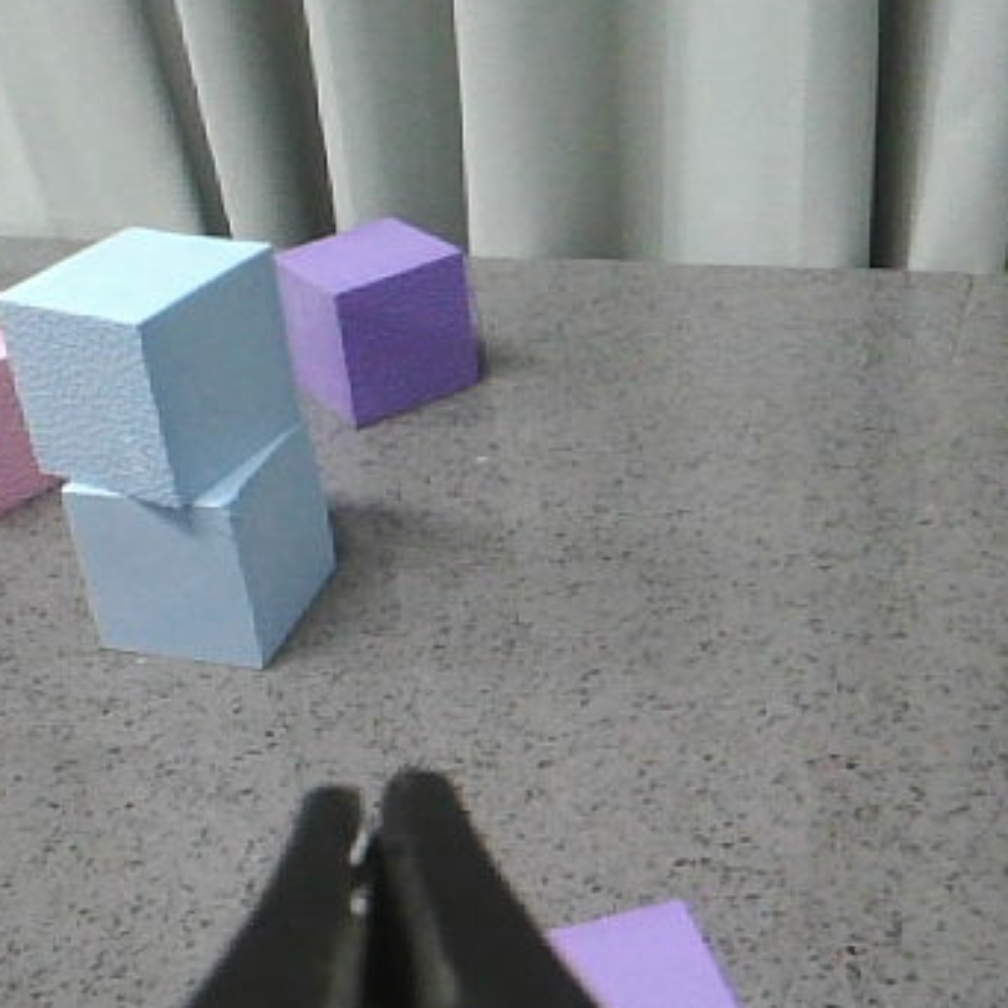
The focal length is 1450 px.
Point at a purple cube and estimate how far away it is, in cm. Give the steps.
Position in the image: (378, 305)
Edges: (351, 232), (410, 408)
Size in pixels = sqrt((410 - 351)^2 + (408 - 232)^2) = 186 px
Real size ≈ 7.7 cm
Distance = focal length * real size / size in pixels = 1450 * 7.7 / 186 = 60.0 cm
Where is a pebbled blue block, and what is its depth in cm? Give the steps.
Position in the image: (216, 579)
Edges: (88, 594), (328, 533)
Size in pixels = sqrt((328 - 88)^2 + (594 - 533)^2) = 248 px
Real size ≈ 8.1 cm
Distance = focal length * real size / size in pixels = 1450 * 8.1 / 248 = 47.4 cm
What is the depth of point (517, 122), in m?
0.697
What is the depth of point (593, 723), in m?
0.410
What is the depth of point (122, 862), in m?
0.388
